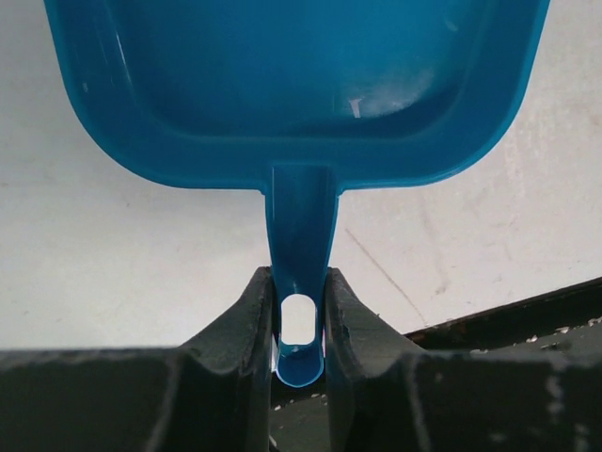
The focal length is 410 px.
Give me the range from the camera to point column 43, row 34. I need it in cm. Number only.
14.2
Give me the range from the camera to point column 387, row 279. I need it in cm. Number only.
19.8
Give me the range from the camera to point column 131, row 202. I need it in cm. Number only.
17.4
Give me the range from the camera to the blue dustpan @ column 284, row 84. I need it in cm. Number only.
12.3
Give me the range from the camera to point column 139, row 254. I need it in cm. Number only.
18.7
